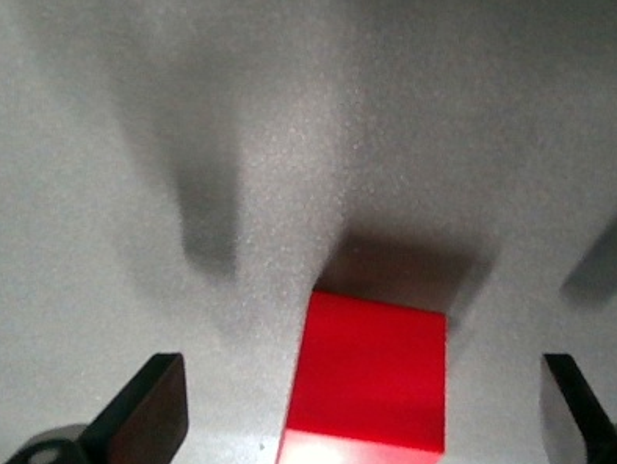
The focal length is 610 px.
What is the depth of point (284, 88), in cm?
10.5
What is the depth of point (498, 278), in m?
0.14
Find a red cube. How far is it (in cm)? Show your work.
Location: (364, 433)
Edges: (293, 386), (443, 413)
Apparent span = sqrt((443 - 293)^2 + (413 - 386)^2) = 152 px
True span ≈ 3.4 cm
Distance = focal length * true span / apparent span = 610 * 3.4 / 152 = 13.6 cm
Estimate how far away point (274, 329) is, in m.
0.16
